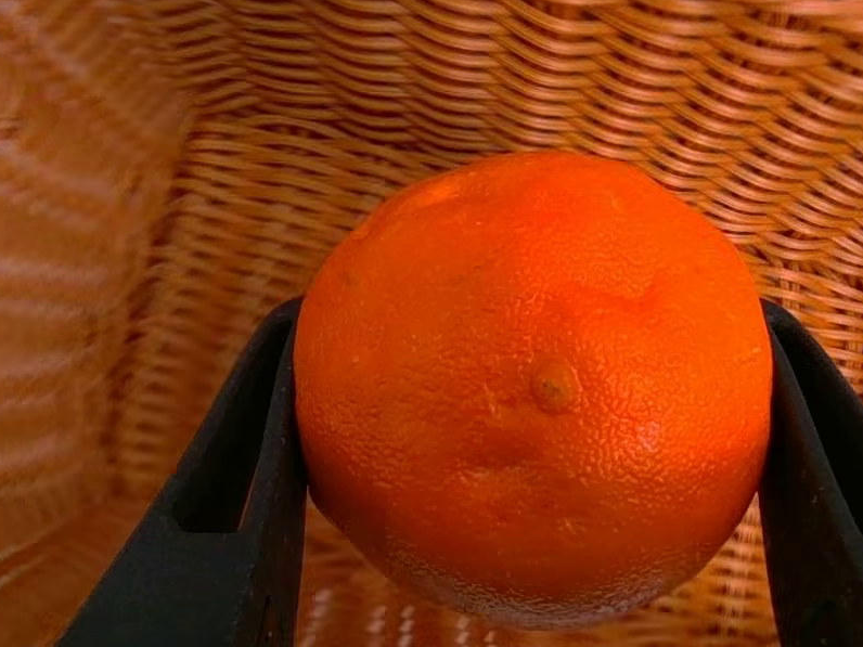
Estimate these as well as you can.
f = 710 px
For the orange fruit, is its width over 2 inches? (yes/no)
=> Yes
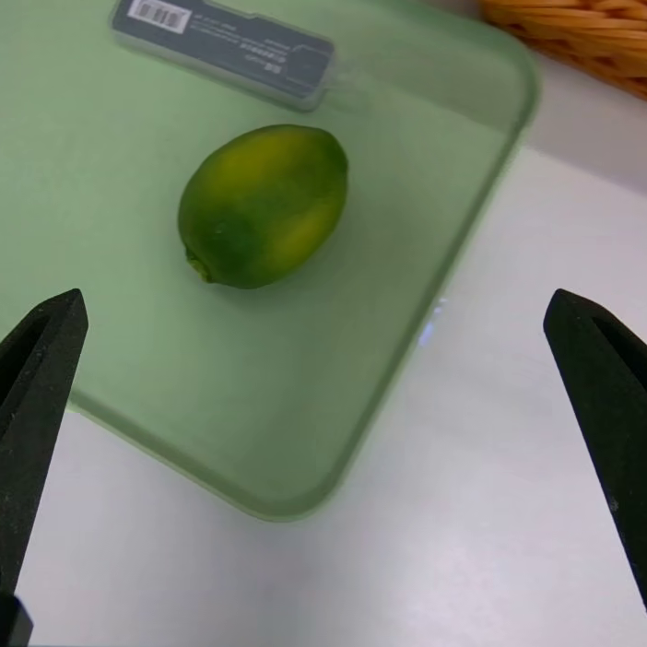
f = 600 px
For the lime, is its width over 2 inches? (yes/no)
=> Yes
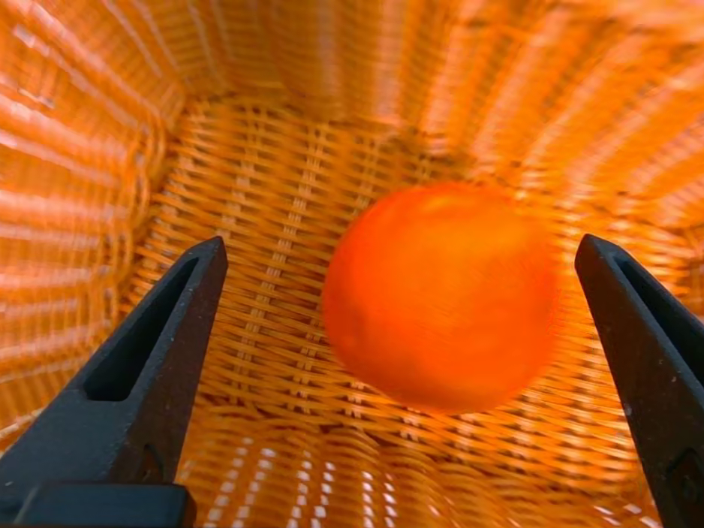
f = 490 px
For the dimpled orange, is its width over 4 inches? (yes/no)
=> No
